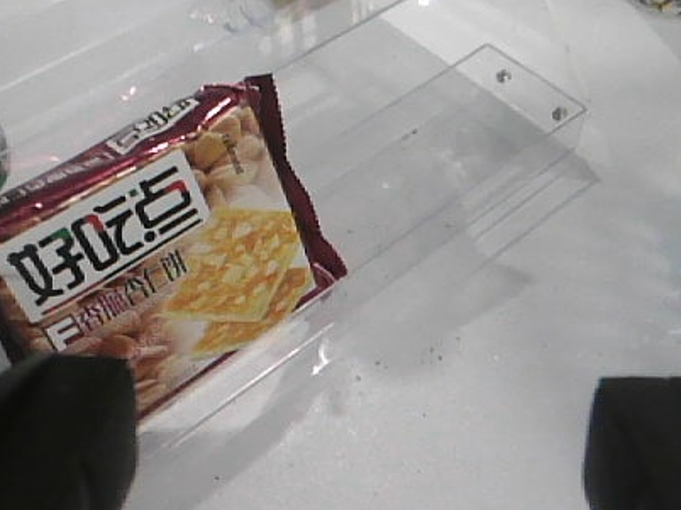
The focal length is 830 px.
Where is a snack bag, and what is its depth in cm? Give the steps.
Pixel: (173, 243)
Edge pixels: (2, 343), (298, 181)
Apparent span = sqrt((298 - 2)^2 + (343 - 181)^2) = 337 px
Actual span: about 13.6 cm
Depth = focal length * actual span / apparent span = 830 * 13.6 / 337 = 33.5 cm
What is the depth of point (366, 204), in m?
0.460
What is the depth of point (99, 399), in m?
0.098
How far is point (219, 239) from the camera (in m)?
0.346
